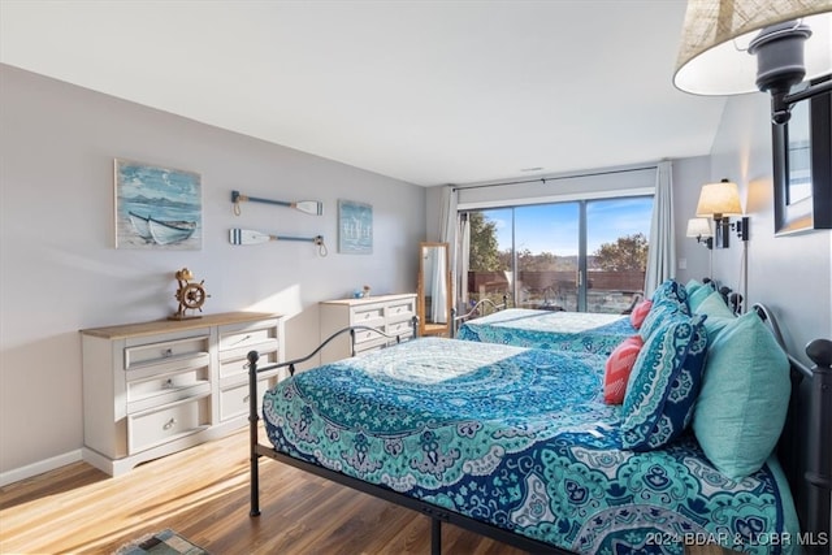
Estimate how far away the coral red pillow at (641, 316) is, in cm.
361.9
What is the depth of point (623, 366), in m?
1.849
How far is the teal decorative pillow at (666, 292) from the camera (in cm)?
317.6
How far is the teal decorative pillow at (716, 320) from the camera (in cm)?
186.5
